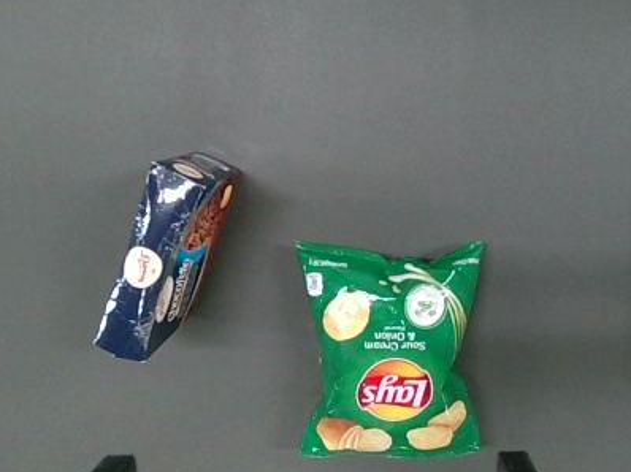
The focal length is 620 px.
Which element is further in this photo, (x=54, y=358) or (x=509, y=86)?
(x=54, y=358)

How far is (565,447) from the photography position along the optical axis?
1.901 ft

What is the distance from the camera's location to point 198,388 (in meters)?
0.598

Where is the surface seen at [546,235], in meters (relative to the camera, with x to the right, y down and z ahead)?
(0.208, -0.001, 0.542)

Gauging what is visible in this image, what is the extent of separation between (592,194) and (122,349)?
1.360 feet

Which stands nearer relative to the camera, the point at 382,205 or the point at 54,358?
the point at 382,205

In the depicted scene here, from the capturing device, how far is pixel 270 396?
1.951ft

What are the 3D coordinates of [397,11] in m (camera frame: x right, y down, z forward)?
(0.069, -0.189, 0.521)

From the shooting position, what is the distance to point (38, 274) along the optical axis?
58.7 cm

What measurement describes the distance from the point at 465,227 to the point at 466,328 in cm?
9.5

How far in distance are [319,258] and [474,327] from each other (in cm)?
16.6

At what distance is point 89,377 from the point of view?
0.602 m

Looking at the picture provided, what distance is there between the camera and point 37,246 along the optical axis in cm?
58.2

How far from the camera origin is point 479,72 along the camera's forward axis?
0.523 metres

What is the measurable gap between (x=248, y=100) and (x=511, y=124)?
0.230 m

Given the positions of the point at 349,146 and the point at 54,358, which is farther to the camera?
the point at 54,358

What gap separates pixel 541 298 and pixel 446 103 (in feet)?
0.651

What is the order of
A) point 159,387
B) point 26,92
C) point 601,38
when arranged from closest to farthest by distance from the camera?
point 601,38 < point 26,92 < point 159,387

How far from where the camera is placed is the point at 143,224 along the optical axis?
46.3cm

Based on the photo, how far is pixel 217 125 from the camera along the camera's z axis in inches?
21.67

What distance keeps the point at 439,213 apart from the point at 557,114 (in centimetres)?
13.2

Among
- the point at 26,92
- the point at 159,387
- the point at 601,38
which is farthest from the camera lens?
the point at 159,387

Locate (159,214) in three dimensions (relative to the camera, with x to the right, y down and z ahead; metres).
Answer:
(-0.113, -0.015, 0.459)
